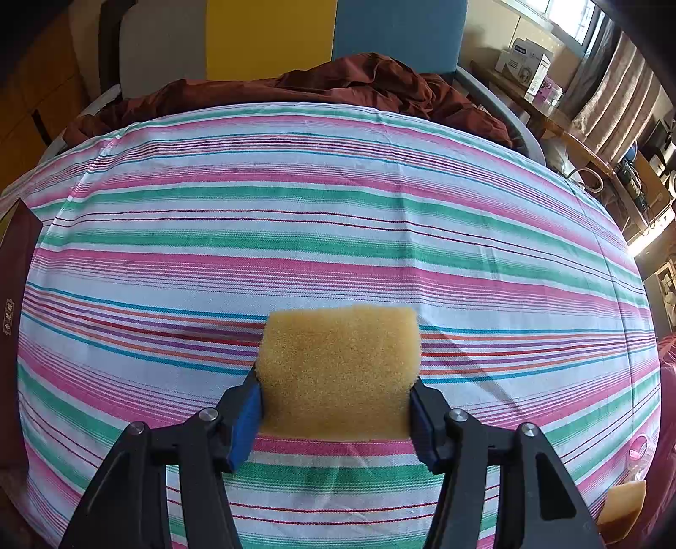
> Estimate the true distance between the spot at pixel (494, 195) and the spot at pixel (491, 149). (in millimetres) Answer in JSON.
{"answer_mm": 105}
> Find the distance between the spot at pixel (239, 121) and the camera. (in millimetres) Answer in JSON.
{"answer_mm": 214}
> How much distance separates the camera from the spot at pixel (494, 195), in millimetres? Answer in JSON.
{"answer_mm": 202}
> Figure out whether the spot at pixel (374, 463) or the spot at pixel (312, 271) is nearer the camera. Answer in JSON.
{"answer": "spot at pixel (374, 463)"}
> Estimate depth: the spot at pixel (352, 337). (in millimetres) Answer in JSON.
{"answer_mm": 99}
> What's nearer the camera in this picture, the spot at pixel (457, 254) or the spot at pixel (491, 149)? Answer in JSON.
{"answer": "spot at pixel (457, 254)"}
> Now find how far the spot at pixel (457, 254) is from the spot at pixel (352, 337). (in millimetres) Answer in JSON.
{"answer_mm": 114}
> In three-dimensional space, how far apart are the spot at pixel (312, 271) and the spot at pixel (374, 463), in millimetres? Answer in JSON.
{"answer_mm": 110}
